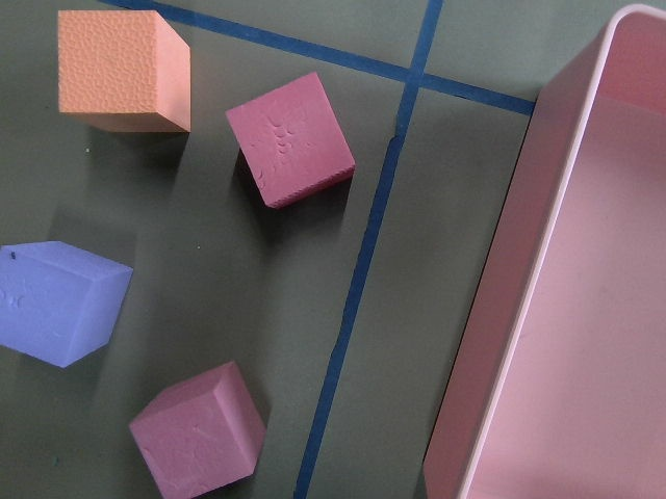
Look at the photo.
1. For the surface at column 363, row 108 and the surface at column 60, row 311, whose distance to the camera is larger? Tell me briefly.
The surface at column 363, row 108 is further.
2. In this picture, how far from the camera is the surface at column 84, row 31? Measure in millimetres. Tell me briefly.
The camera is 284 mm from the surface at column 84, row 31.
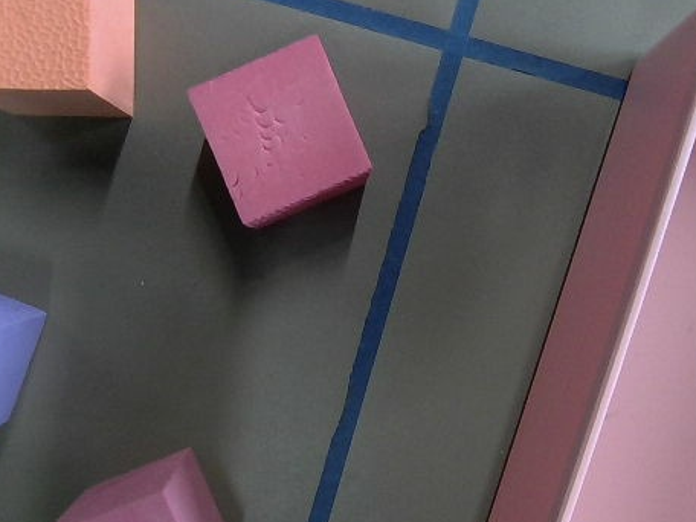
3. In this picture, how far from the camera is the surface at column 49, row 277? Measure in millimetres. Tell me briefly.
The camera is 354 mm from the surface at column 49, row 277.
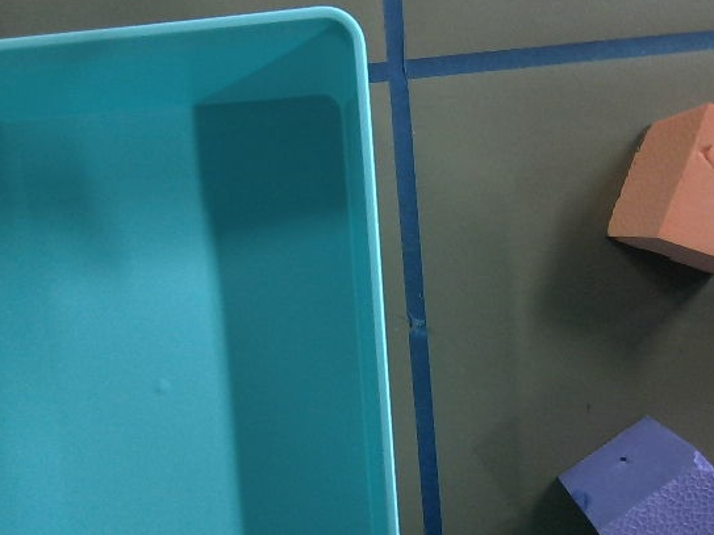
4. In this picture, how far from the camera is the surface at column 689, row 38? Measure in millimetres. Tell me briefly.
The camera is 320 mm from the surface at column 689, row 38.
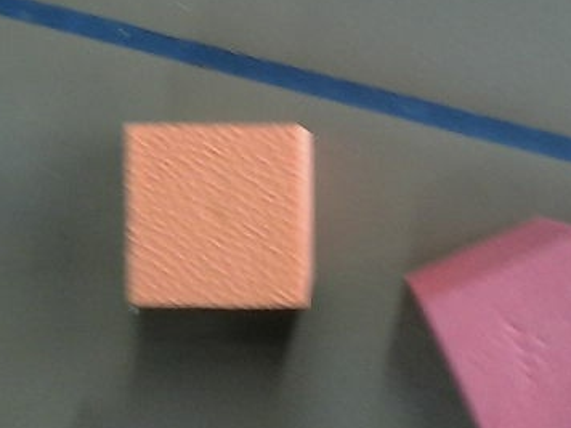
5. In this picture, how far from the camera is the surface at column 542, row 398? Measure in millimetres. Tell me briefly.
The camera is 249 mm from the surface at column 542, row 398.
